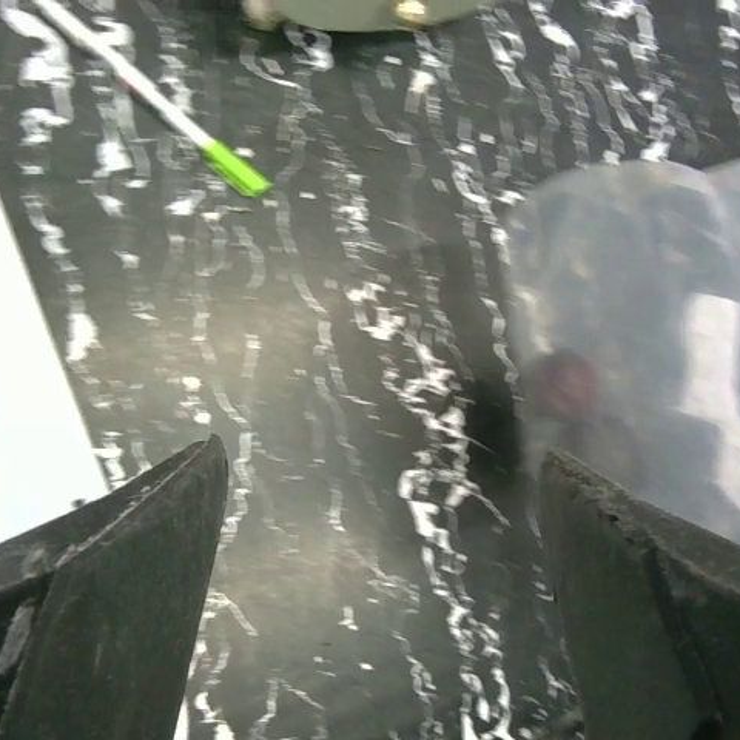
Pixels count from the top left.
In the pointing direction, the distance still to close between the jaws and the bag seen at (733, 355) is 97 mm.
The horizontal offset in the image from the tool tip to the bag seen at (733, 355) is 140 mm to the right.
